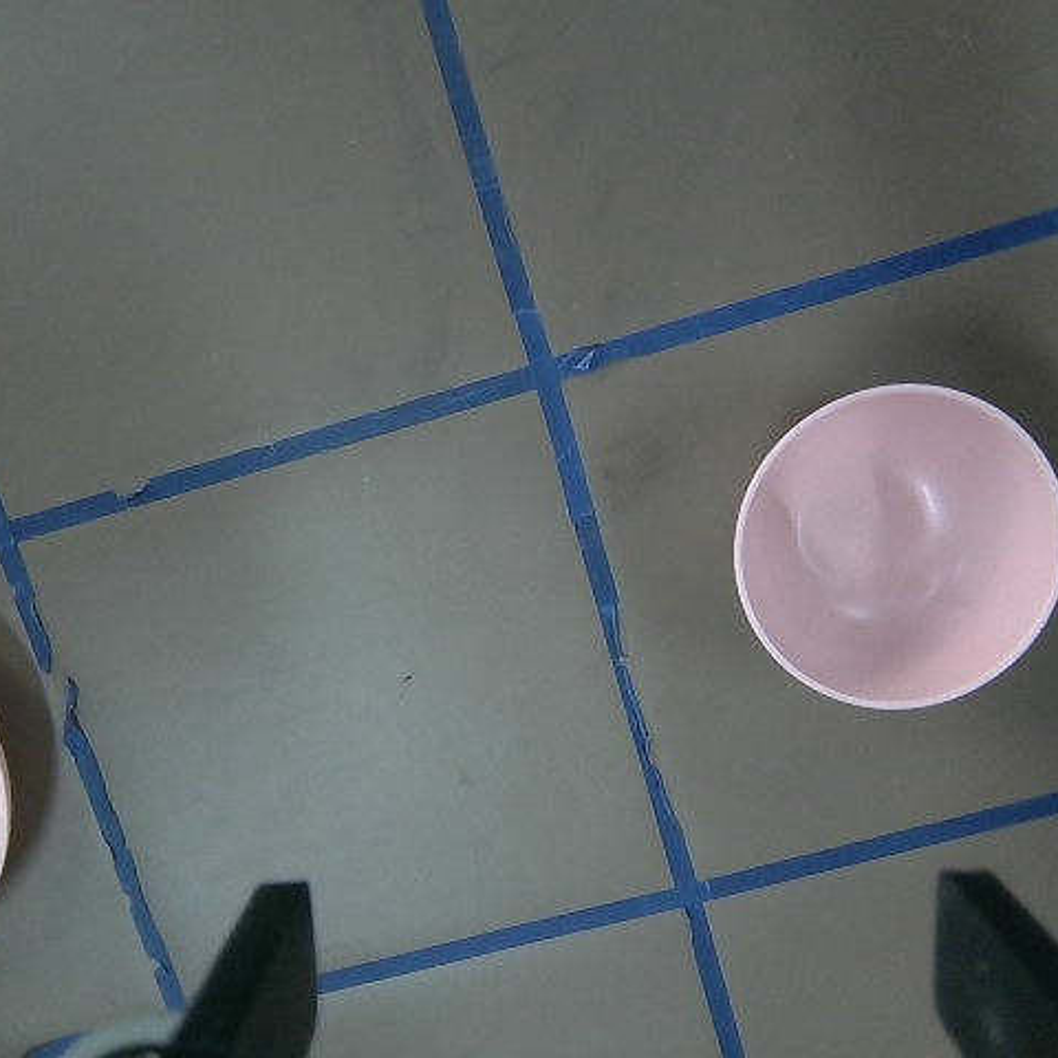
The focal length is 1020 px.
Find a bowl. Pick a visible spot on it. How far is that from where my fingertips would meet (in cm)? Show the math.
Where the fingertips would meet: pixel (618, 900), depth ≈ 16.0 cm
Bowl: pixel (902, 519), depth ≈ 41.4 cm
Ahead = object depth - fingertip depth = 41.4 - 16.0 = 25.4 cm
Right of the fingertips ≈ 13.4 cm
Down from the fingertips ≈ -6.3 cm
Distance = √(ahead² + right² + down²) = √(25.4² + 13.4² + (-6.3)²) = 29.4 cm
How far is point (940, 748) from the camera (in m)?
0.437
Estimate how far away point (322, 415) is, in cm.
42.1
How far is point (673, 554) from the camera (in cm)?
42.7
